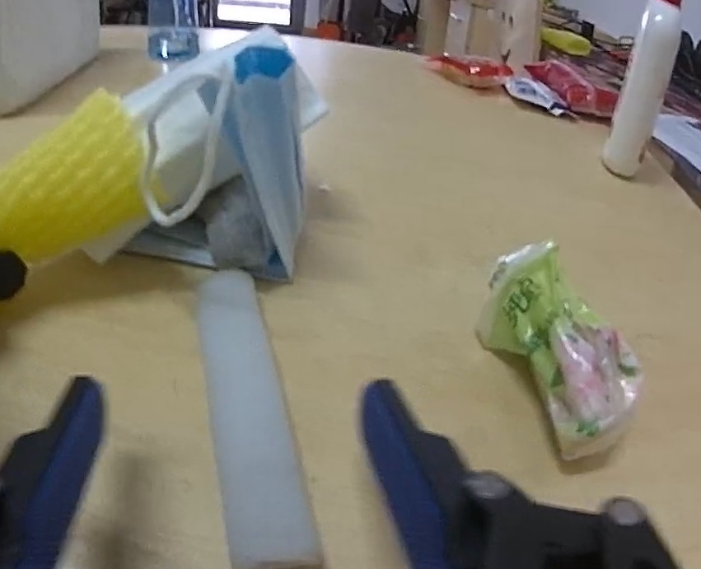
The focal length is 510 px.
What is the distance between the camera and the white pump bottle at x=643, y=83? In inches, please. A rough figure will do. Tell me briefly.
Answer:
Looking through the camera, the white pump bottle at x=643, y=83 is about 13 inches away.
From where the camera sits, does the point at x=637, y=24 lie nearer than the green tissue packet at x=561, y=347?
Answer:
no
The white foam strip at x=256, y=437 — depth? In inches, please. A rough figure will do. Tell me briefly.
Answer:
The white foam strip at x=256, y=437 lies at roughly 5 inches from the camera.
